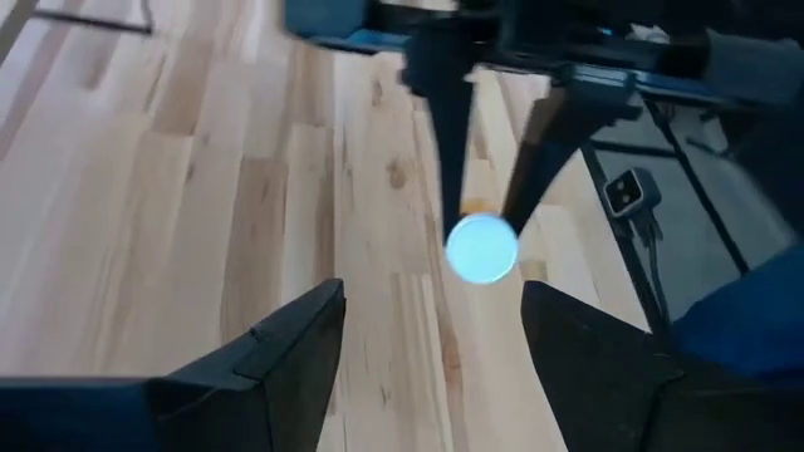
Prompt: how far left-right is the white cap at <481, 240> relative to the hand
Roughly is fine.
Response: 2cm right

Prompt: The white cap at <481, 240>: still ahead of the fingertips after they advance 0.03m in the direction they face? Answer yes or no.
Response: yes

